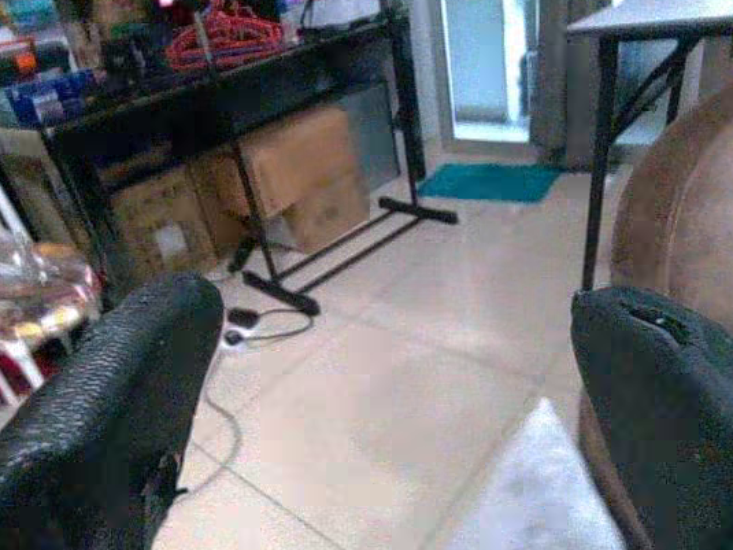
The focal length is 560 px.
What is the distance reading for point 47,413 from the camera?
6.0 cm

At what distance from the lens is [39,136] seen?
1.21 m

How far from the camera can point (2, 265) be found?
47.90 inches

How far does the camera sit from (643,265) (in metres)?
0.72

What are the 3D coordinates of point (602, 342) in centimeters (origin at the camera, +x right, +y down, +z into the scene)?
(3.6, 1.0, 8.6)

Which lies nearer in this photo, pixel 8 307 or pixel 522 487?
pixel 522 487

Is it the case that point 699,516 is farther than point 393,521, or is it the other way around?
point 393,521

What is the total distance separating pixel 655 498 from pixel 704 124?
0.80m

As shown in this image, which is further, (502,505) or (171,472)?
(502,505)

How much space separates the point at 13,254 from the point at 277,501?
80.7 cm

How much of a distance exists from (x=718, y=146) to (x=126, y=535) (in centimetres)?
81.0

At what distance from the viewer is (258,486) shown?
1140mm

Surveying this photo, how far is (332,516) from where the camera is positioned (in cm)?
105.5

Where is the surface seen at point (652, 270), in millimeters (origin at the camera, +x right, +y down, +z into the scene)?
(363, -5, 714)

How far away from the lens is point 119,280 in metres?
1.42

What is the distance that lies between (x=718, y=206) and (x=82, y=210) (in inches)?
49.70

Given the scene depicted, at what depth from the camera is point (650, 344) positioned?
77mm

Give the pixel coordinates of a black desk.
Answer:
[185, 88]
